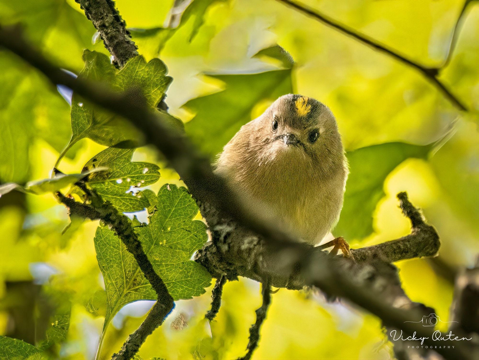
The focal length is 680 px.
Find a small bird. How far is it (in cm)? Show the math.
Location: (291, 167)
Opposite edges: (264, 112), (335, 252)
Span in the image = √((335 - 264)² + (252 - 112)²) = 157 px
Actual span ≈ 5.6 cm
Distance from the camera = focal length × actual span / span in the image = 680 × 5.6 / 157 = 24.3 cm
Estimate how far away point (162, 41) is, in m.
0.23
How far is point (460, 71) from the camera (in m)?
0.24
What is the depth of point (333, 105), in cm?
25.6
